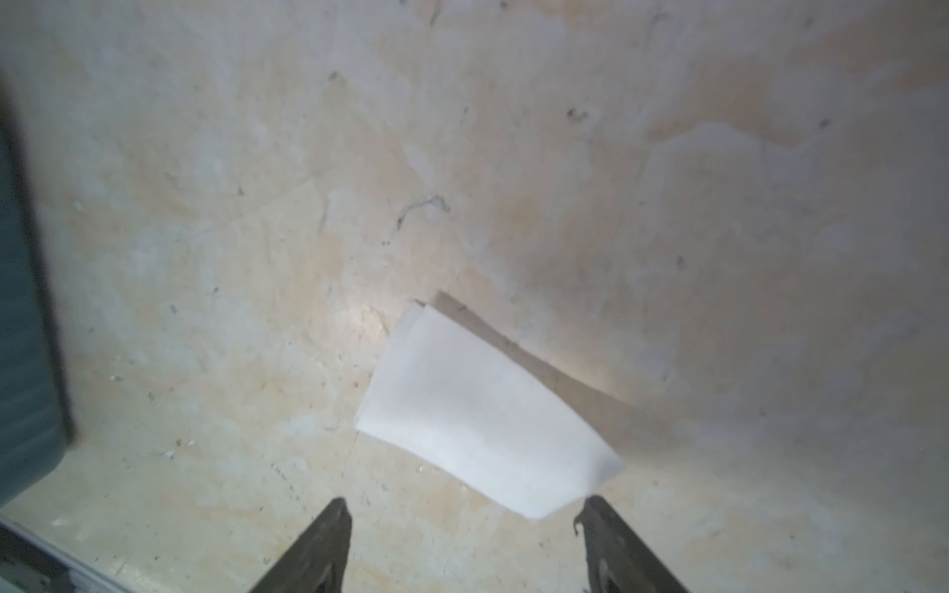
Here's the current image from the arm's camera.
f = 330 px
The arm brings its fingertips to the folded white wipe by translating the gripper 0 centimetres to the right, 1 centimetre up and 3 centimetres forward.
